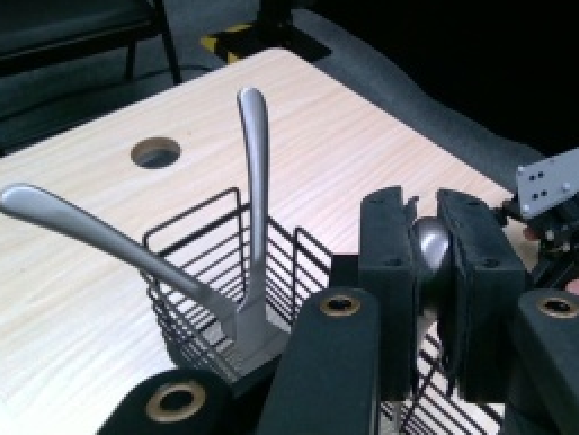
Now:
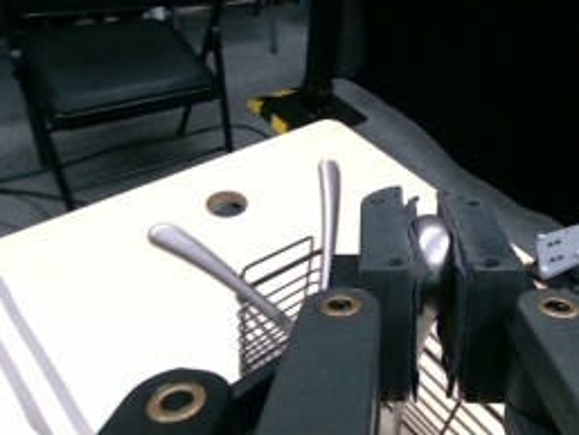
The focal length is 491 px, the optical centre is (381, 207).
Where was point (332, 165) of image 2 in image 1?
[256, 96]
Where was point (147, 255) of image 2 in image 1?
hidden
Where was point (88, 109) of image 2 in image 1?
[6, 53]
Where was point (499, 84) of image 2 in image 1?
[470, 4]
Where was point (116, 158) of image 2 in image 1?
[57, 110]
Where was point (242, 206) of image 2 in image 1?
[176, 154]
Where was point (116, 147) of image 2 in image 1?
[56, 97]
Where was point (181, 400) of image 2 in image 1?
on the gripper
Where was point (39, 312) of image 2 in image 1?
out of view
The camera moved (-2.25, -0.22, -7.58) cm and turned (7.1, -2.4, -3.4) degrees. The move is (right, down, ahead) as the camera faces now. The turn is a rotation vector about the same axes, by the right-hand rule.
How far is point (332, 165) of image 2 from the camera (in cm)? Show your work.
In image 1: (256, 96)
Lens distortion: small
Without the rotation = (256, 96) rotated by (-7.1, 2.4, 3.4) degrees = (285, 153)
Disparity in x = 285 − 332 = -47 px
Pixels from centre = 285 − 381 = -96 px
Depth = (focal length × move right − pixels from centre × move ahead) ÷ disparity = (491 × (-2.25) − (-96) × (-7.58)) ÷ (-47) = (-1104.75 − 727.68) ÷ (-47) = -1832.43 ÷ (-47) = 39.0 cm
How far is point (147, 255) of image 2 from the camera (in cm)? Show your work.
In image 1: hidden, so can't triangulate
Depth by eye ≈ 52.1 cm
